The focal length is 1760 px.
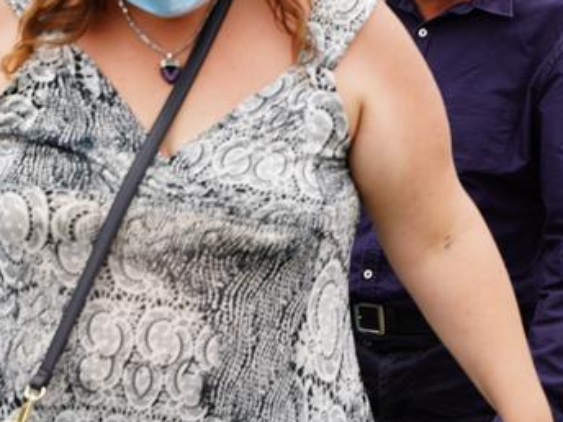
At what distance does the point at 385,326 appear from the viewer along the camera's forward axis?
3.15 meters

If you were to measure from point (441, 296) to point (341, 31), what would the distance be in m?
0.38

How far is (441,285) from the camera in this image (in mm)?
2348

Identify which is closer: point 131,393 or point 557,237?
point 131,393

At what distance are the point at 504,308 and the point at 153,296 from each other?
1.58 feet

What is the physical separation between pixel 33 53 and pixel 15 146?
12 cm

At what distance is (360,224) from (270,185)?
40.6 inches

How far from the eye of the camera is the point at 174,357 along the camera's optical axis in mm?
2177

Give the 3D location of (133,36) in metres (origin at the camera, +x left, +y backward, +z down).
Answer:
(0.19, -2.28, -0.23)

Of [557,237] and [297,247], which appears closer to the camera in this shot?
[297,247]

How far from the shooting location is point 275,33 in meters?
2.29

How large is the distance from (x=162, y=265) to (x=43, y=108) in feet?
0.84

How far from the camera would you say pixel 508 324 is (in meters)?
2.33

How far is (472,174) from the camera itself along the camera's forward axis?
3.11m

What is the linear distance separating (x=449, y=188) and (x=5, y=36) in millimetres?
619

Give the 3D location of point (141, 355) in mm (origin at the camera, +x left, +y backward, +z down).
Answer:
(172, -2175, 178)

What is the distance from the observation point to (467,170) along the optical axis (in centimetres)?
311

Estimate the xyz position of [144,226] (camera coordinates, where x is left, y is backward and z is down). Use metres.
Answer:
(0.17, -2.15, 0.02)

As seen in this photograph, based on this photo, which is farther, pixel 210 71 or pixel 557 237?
pixel 557 237

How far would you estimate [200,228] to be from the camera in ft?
7.06

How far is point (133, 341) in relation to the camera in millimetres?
2175
